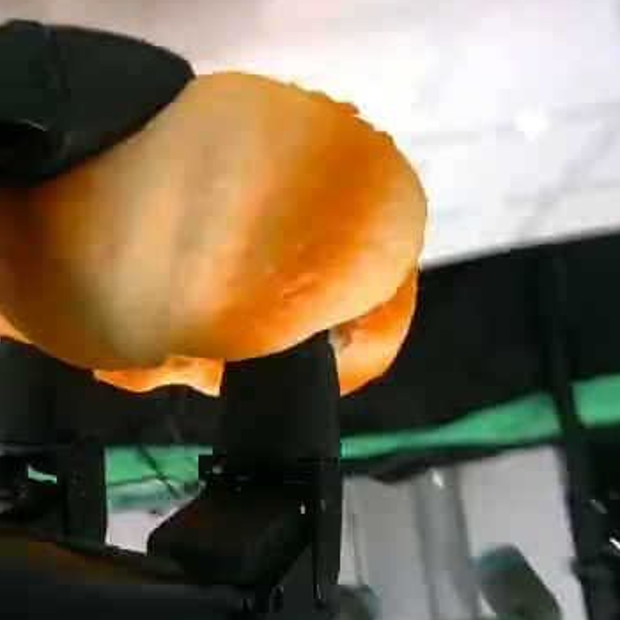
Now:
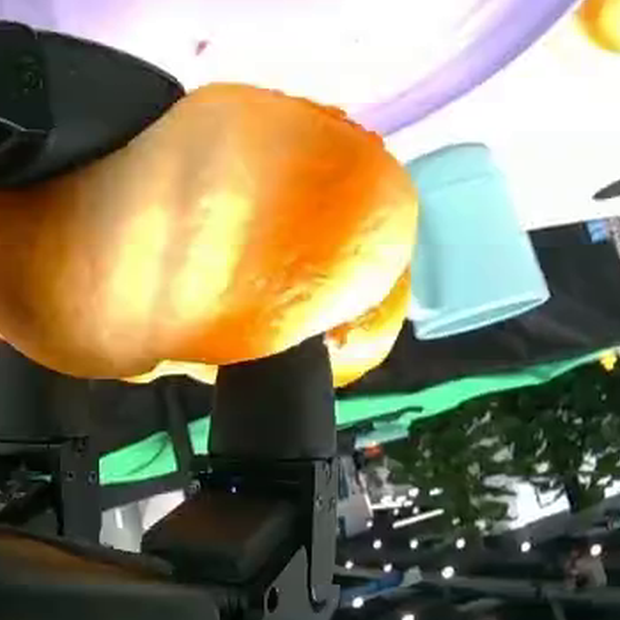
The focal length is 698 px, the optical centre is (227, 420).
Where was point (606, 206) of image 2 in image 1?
out of view
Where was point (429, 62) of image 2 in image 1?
out of view
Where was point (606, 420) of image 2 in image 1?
out of view
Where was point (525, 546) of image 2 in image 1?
out of view
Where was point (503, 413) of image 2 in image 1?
out of view
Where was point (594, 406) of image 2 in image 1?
out of view
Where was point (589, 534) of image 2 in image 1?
out of view
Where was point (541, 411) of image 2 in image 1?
out of view
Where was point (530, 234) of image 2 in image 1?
out of view
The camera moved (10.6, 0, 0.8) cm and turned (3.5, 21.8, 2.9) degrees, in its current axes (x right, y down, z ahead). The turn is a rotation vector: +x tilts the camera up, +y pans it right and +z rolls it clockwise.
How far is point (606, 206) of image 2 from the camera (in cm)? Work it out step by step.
Match in image 1: out of view, so can't triangulate
Estimated depth ≈ 61.0 cm
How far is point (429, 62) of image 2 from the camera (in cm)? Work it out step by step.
Match in image 1: out of view, so can't triangulate
Estimated depth ≈ 26.4 cm
